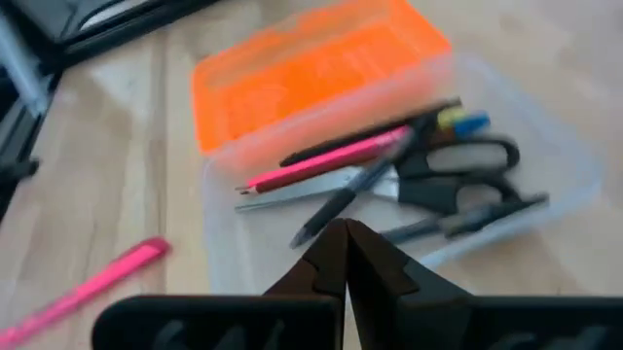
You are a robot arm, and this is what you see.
**Which of these two is further from the camera: the surface at <460, 34>, the surface at <301, 198>?**
surface at <460, 34>

**in the picture how much farther away the surface at <104, 79> is than the surface at <385, 61>
[cm] Roughly is fine.**
15

**How far from the scissors @ <438, 180> is the tray @ <574, 160>? [cm] Roughly is fine.**
8

**How far from the camera would you say the scissors @ <438, 180> is? [cm] Roughly is fine.**
21

**Which is farther from the spot the photo was taken from, the surface at <497, 39> or the tray @ <574, 160>?**
surface at <497, 39>

**What distance separates the surface at <352, 162> from the camera? [cm] Roughly is fine.**
24

